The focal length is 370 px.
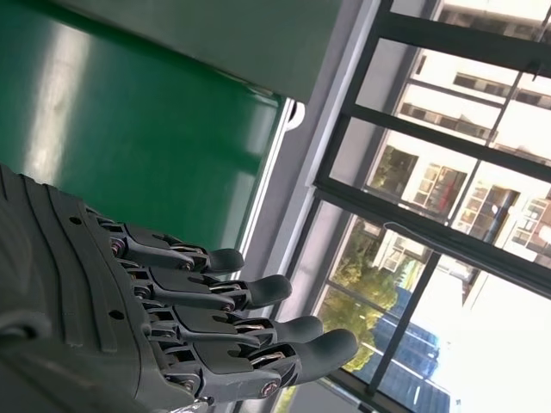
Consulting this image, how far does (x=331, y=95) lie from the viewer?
2477mm

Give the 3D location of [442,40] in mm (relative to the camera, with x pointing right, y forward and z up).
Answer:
(1044, 2310, 1040)

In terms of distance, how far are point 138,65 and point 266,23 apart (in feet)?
0.595

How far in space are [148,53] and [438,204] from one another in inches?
95.64

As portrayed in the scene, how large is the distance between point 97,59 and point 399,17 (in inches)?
97.70

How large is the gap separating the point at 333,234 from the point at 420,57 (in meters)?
1.404

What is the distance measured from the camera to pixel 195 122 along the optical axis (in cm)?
56.9

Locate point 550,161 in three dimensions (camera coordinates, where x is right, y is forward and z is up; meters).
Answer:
(1.666, 2.228, 0.274)

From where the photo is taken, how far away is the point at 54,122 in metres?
0.399

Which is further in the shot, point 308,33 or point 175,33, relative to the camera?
point 308,33

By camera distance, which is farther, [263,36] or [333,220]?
[333,220]

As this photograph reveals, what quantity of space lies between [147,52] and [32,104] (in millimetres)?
148

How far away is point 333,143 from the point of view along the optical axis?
2.713 metres

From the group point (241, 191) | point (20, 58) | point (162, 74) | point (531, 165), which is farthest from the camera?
point (531, 165)

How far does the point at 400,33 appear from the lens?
2423 millimetres

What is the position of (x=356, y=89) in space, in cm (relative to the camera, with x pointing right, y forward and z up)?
(56.9, 260.3, 81.6)

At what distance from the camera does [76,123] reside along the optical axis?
418 mm

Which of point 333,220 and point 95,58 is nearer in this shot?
point 95,58

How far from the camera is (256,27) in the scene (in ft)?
1.617

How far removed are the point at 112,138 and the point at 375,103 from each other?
2.424m

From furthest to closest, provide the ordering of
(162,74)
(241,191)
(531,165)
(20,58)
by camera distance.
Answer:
(531,165) → (241,191) → (162,74) → (20,58)

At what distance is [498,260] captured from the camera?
2333 mm

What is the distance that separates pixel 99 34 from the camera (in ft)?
1.303
